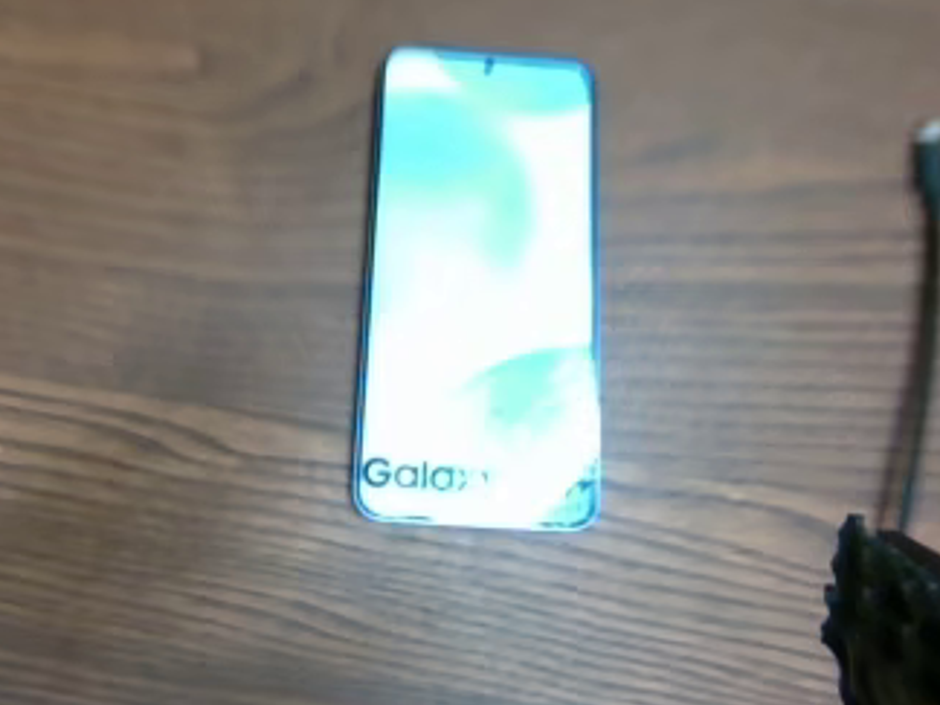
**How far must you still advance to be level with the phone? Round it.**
Estimated 0.18 meters.

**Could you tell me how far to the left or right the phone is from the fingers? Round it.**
Maybe 0.03 meters to the right.

